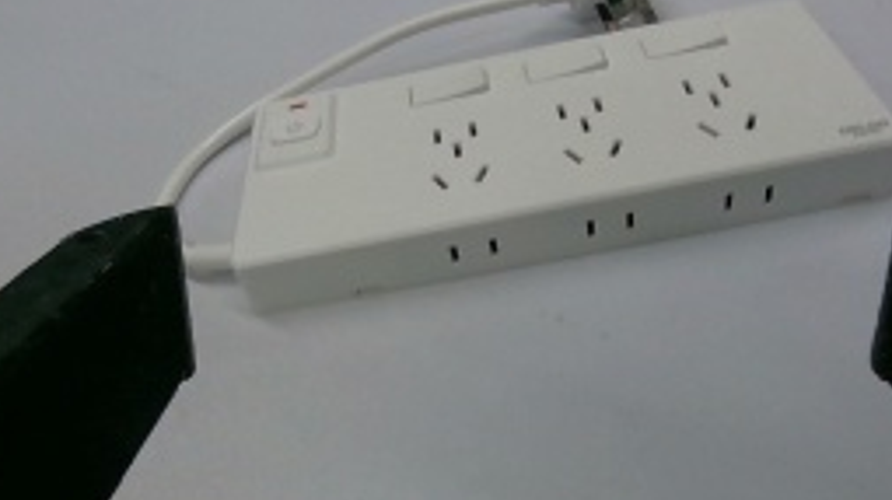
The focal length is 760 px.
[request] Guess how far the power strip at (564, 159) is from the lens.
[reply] 9.7 inches
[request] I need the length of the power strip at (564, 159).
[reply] 8.4 inches
